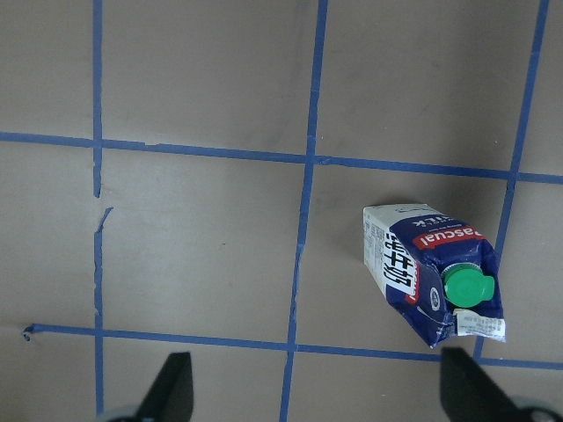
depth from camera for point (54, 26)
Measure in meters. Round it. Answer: Around 0.44 m.
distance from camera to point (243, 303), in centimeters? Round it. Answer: It's 51 cm away.
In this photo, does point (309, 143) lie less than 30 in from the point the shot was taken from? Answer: Yes.
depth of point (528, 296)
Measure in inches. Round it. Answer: That's 20 in.
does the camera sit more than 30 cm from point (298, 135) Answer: Yes.
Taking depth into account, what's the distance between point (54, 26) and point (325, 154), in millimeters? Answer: approx 327 mm
